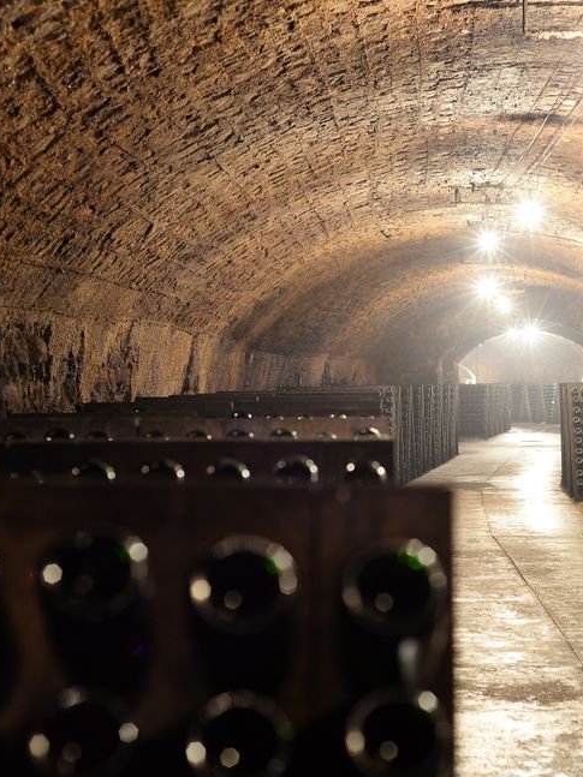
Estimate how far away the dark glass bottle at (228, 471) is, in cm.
293.6
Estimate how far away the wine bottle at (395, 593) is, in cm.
160.3
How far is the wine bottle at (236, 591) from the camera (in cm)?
162.2
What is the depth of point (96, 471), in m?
2.838
